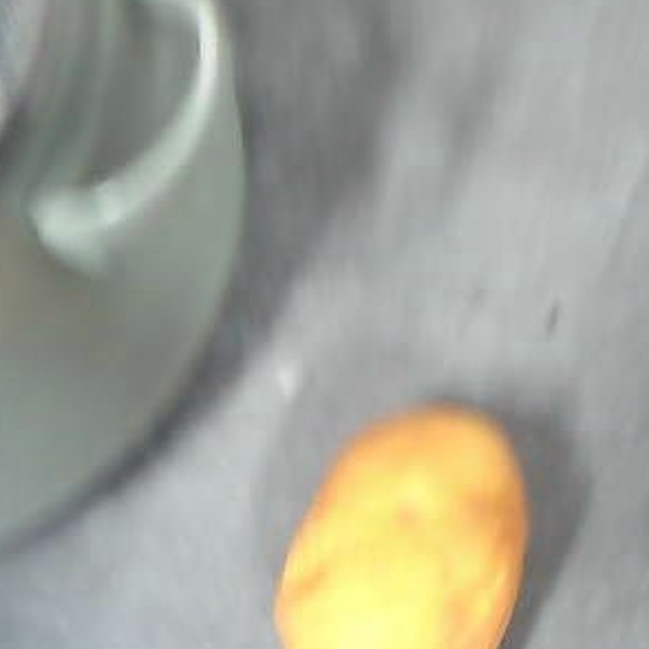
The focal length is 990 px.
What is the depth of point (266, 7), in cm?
36.3
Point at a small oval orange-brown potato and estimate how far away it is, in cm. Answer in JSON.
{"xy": [402, 570], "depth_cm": 24.7}
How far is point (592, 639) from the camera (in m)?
0.285
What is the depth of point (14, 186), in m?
0.219
